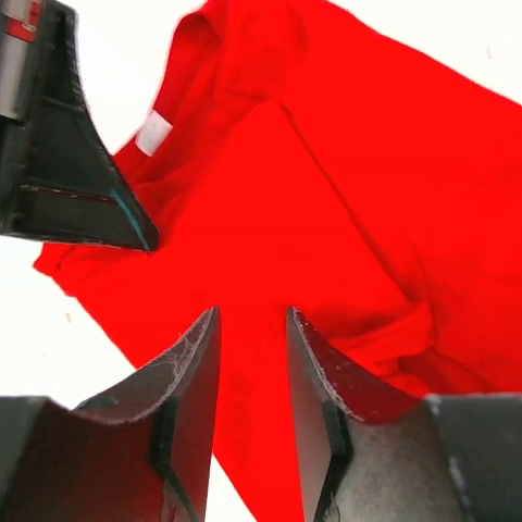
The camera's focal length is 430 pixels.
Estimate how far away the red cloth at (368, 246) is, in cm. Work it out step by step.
True size ≈ 23.6 cm
Endpoints: (230, 476), (469, 80)
Size in the image = √((469 - 230)² + (476 - 80)²) = 463 px
Depth = focal length × true size / size in the image = 430 × 23.6 / 463 = 21.9 cm
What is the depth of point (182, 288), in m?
0.245
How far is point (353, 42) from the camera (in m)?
0.241
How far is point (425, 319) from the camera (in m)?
0.196
